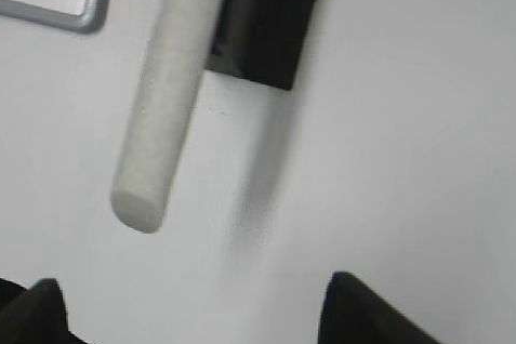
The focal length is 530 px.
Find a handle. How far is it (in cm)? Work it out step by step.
Position in the image: (184, 27)
Edges: (138, 87), (193, 102)
Span in the image = √((193 − 138)² + (102 − 87)²) = 57 px
Physical span ≈ 1.8 cm
Distance = focal length × physical span ÷ span in the image = 530 × 1.8 ÷ 57 = 16.7 cm
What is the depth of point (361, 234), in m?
0.31
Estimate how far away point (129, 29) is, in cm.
31.0
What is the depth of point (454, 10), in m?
0.29
